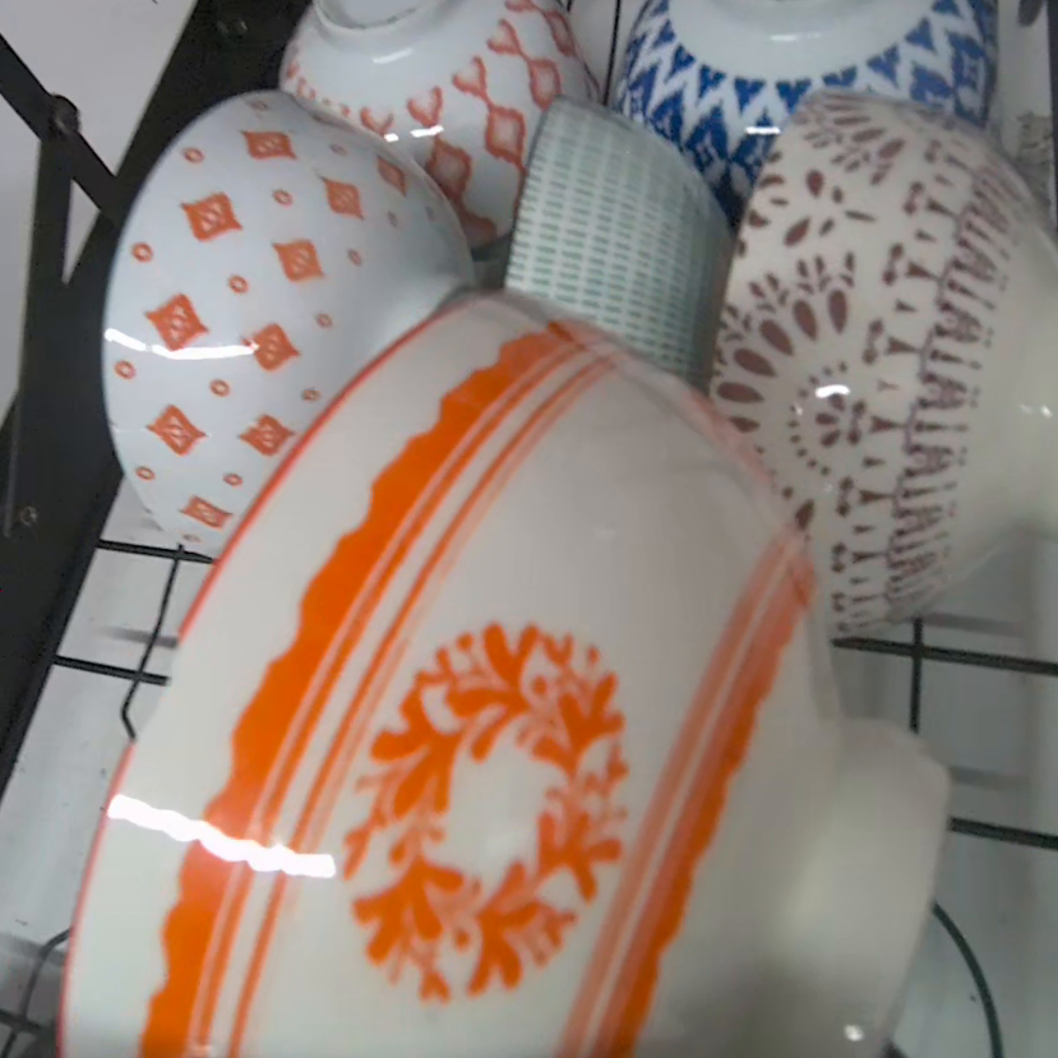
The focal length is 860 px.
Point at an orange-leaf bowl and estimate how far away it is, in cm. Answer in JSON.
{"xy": [475, 777], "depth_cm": 6.7}
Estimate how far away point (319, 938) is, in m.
0.07
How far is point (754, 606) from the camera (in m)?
0.08
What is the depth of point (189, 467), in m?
0.20
